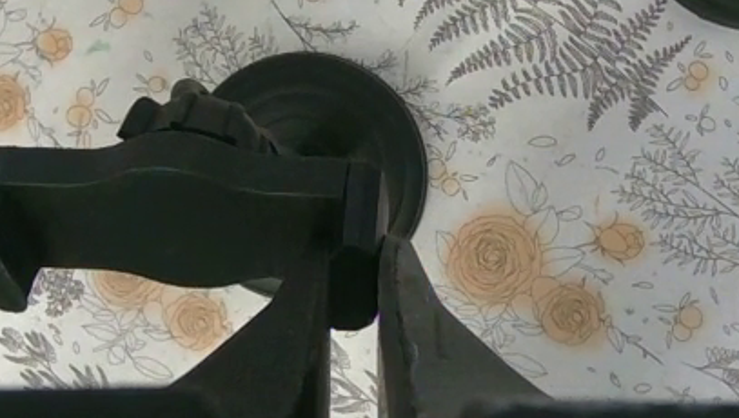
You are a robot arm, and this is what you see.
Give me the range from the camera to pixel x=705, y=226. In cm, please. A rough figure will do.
about 35 cm
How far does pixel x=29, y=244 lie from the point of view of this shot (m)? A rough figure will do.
about 0.15 m
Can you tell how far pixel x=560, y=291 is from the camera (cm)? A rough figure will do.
about 35 cm
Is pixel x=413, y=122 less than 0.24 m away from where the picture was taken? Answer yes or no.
no
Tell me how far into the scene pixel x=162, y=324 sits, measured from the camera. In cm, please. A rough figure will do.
about 37 cm
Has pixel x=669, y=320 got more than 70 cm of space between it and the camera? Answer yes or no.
no
